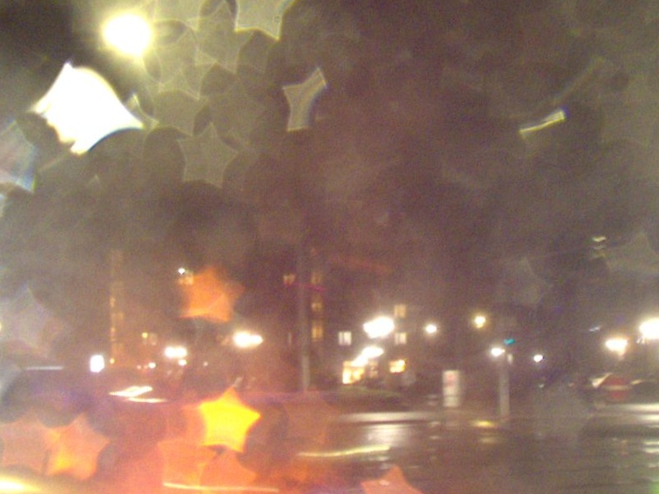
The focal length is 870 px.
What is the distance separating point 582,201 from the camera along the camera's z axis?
58.2 meters

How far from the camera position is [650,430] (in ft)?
65.8

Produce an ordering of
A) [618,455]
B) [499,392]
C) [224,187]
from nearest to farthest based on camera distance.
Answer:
[618,455] < [499,392] < [224,187]

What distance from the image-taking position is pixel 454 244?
7074cm

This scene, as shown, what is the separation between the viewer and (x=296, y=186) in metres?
38.2

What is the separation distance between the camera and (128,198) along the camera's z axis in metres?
32.5

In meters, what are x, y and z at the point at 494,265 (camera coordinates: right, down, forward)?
(13.01, 1.53, 69.95)

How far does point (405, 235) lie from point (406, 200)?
952cm

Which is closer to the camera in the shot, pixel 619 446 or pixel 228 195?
pixel 619 446

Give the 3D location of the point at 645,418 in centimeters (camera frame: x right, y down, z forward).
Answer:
(732, 388, 2033)

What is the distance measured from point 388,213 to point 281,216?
8291 mm

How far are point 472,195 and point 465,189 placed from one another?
6.16 ft

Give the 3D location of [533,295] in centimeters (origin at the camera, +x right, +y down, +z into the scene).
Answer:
(1552, 367, 6728)

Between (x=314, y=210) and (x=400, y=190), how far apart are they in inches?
414

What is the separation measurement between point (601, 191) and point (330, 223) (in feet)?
72.1

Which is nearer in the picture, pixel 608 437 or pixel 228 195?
pixel 608 437

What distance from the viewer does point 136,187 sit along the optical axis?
2951 cm

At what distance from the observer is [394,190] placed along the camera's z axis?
7733 centimetres

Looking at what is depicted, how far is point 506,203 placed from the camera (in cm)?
7215

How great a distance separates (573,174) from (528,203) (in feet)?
27.6

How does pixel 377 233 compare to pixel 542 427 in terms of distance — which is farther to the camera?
pixel 377 233

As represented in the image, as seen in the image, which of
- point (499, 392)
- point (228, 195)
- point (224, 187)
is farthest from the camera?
point (224, 187)

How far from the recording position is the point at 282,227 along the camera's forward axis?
67346mm
